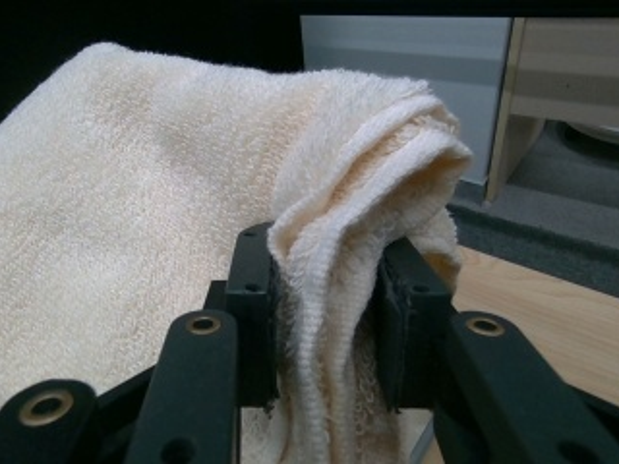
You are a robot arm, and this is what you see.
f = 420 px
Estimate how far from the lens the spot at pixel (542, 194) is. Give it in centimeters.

146.5

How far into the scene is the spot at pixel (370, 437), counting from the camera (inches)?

3.4

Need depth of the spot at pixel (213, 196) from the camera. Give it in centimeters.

10.4

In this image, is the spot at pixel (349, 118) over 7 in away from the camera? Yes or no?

no

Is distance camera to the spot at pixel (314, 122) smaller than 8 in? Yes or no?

yes

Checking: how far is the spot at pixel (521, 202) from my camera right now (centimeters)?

145.0

